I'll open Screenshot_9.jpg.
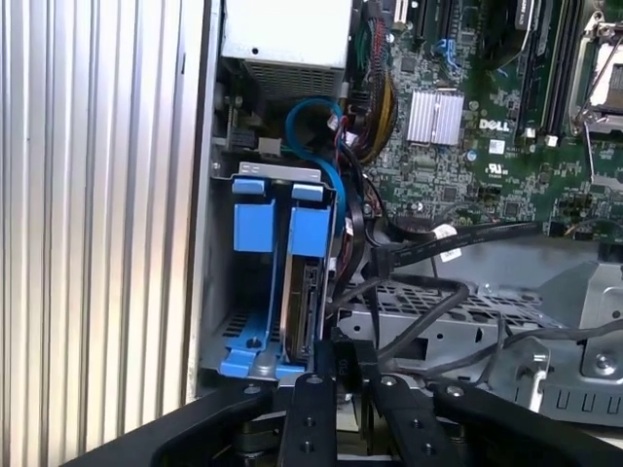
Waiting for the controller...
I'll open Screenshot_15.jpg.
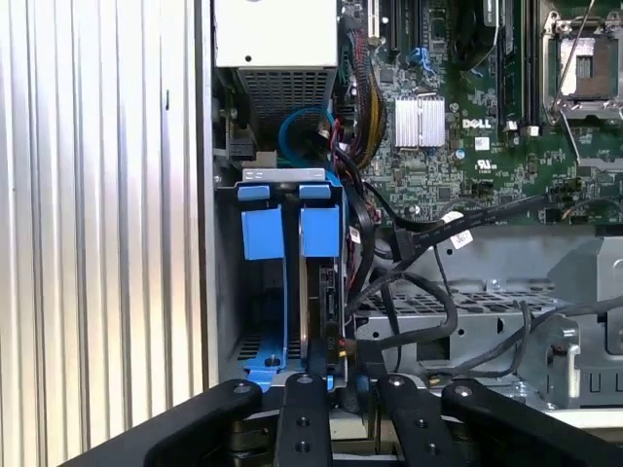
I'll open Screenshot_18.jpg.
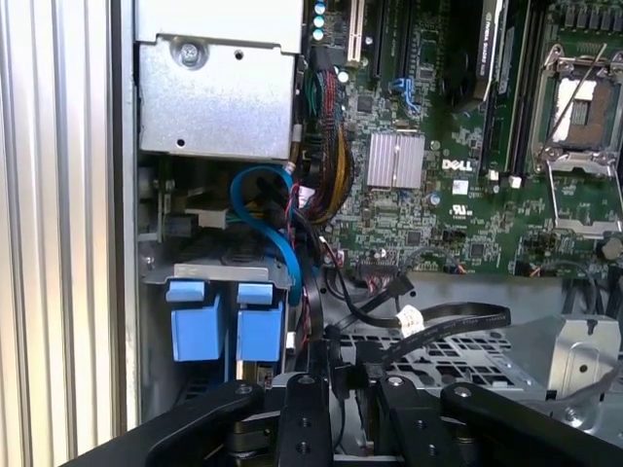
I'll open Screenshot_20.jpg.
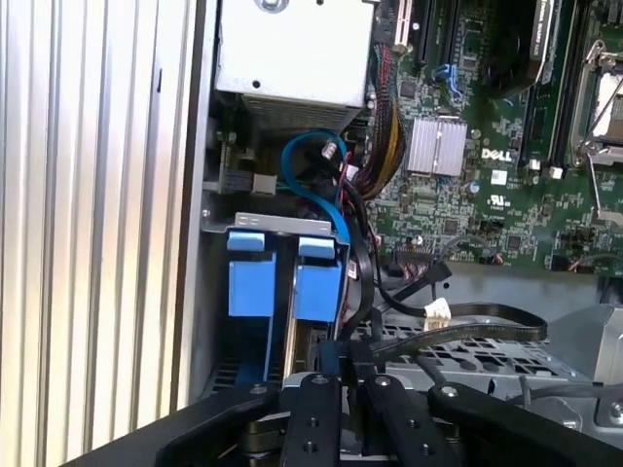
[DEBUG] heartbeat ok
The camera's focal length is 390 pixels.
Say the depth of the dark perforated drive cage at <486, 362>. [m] around 0.274 m
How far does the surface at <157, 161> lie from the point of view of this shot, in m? around 0.314 m
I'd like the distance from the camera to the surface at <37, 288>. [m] around 0.318 m
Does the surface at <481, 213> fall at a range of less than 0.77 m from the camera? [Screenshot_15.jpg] yes
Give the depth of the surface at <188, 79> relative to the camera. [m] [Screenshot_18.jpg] around 0.155 m
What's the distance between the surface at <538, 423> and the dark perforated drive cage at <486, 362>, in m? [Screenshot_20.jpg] around 0.202 m
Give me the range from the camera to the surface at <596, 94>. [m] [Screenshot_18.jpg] around 0.313 m
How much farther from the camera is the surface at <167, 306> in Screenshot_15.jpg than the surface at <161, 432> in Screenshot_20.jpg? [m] 0.263 m
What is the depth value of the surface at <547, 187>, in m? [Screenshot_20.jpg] around 0.322 m
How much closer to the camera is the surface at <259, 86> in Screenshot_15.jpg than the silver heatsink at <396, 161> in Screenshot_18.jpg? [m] 0.090 m
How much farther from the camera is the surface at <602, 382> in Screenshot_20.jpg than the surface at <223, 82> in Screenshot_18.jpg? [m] 0.102 m
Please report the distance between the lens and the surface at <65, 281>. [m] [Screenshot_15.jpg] around 0.347 m
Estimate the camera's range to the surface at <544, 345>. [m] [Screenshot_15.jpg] around 0.237 m
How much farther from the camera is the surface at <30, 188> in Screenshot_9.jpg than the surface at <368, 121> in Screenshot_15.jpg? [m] 0.089 m
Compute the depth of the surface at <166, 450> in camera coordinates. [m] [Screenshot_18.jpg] around 0.087 m
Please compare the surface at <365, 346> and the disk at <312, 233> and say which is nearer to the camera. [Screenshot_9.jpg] the surface at <365, 346>
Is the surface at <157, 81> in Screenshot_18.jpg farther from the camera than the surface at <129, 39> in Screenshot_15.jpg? no
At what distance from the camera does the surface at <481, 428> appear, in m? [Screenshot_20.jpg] around 0.094 m
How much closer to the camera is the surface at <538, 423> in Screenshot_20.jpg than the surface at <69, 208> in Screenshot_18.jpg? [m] 0.223 m
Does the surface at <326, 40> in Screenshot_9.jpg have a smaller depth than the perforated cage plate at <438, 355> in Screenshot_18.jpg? yes
